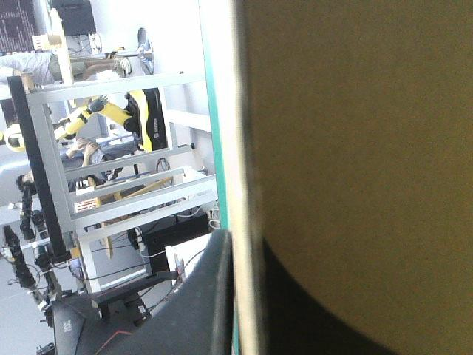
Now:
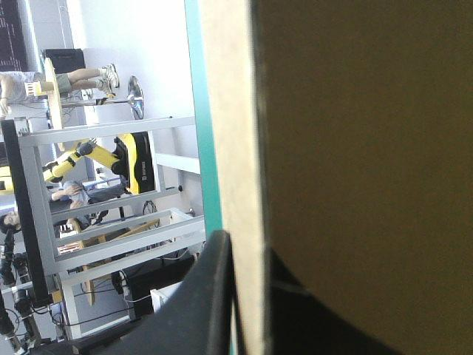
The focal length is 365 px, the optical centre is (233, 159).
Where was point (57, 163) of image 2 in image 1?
[69, 120]
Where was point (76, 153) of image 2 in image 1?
[87, 110]
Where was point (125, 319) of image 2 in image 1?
[142, 272]
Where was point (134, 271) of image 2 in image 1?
[149, 227]
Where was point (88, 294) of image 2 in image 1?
[106, 250]
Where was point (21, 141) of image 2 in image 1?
[29, 98]
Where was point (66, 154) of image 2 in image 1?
[77, 110]
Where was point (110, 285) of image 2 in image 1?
[127, 241]
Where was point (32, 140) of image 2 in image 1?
[41, 98]
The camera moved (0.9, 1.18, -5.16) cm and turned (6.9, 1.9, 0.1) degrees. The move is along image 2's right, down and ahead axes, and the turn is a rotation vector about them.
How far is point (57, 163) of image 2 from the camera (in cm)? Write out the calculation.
In image 1: (69, 120)
Lens distortion: small
With the camera's turn undone = (69, 120) rotated by (-6.9, -1.9, -0.1) degrees = (55, 164)
Shift in x = 55 - 57 = -2 px, too small to triangulate
Depth ~ 318.9 cm
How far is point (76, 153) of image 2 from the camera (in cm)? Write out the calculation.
In image 1: (87, 110)
Lens distortion: small
With the camera's turn undone = (87, 110) rotated by (-6.9, -1.9, -0.1) degrees = (74, 154)
Shift in x = 74 - 76 = -2 px, too small to triangulate
Depth ~ 322.8 cm
